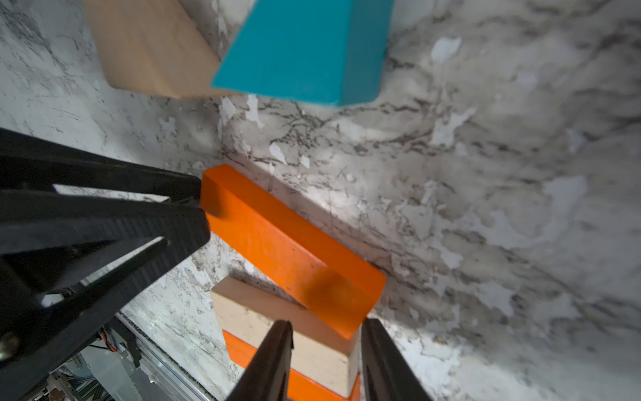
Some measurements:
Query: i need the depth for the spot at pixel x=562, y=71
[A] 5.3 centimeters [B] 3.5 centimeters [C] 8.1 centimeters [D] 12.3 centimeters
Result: A
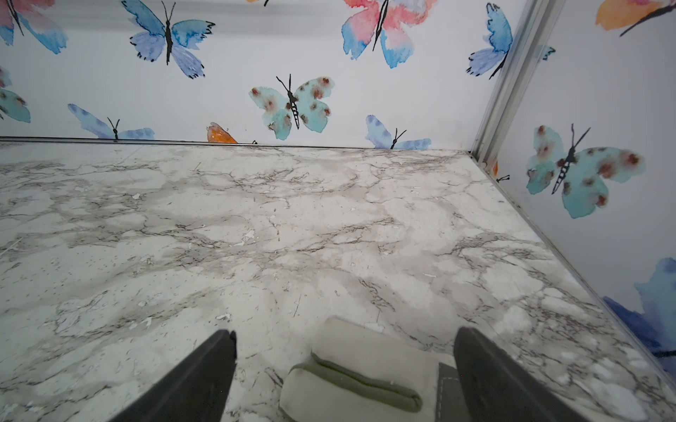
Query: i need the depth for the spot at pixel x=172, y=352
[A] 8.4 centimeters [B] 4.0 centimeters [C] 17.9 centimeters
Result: C
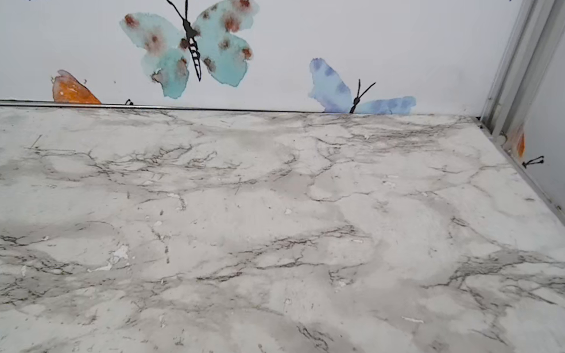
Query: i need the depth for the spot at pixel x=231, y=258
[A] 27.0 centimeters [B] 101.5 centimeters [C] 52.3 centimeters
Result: A
